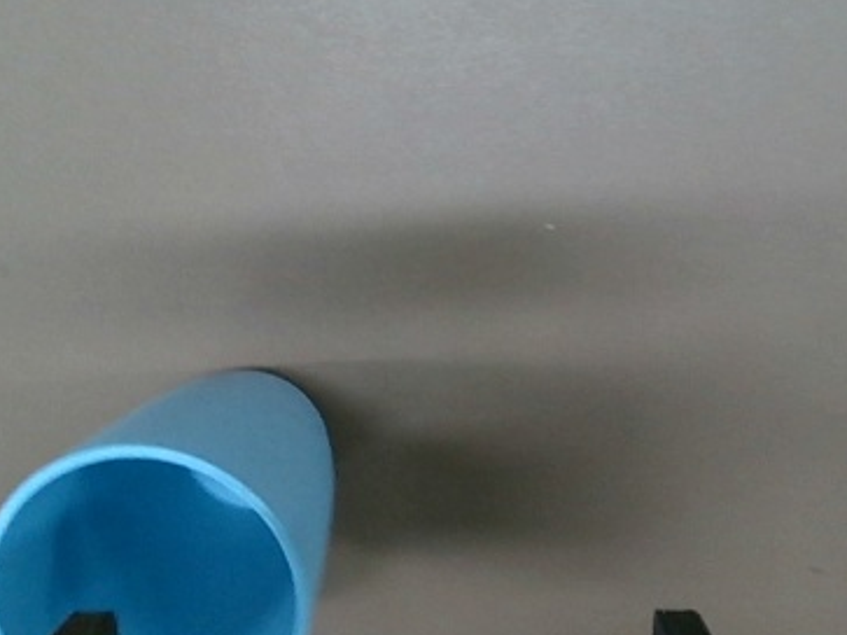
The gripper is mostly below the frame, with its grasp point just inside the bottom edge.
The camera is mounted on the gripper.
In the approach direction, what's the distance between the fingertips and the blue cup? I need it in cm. 13.5 cm
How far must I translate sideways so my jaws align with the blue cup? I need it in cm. 7.8 cm left
